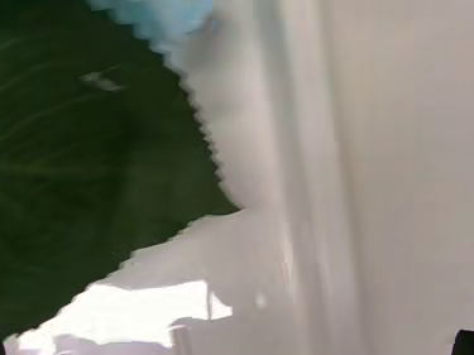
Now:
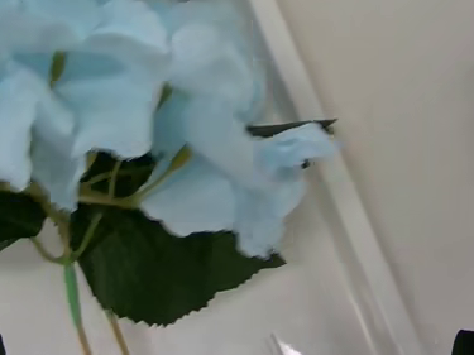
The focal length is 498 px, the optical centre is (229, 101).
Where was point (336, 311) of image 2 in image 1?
[272, 315]
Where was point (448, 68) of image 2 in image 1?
out of view
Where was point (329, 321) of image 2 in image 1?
[259, 325]
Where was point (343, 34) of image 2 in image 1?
out of view
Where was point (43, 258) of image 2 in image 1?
out of view
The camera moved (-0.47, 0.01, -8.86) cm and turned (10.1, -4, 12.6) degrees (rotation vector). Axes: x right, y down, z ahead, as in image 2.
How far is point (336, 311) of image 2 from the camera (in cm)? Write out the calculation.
Same point in image 1: (272, 315)
Lens distortion: small
Corrected for the turn = (272, 315) rotated by (-10.1, 4, -12.6) degrees = (374, 411)
Shift in y = 411 - 311 = 100 px
Pixels from centre = 411 - 101 = 310 px
Depth = (focal length * move down - pixels from centre * move ahead) / shift = (498 * 0.01 - 310 * (-8.86)) / 100 = (4.98 - (-2746.6)) / 100 = 2751.58 / 100 = 27.5 cm
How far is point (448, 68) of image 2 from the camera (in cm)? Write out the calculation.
Same point in image 1: out of view, so can't triangulate
Depth ~ 29.3 cm
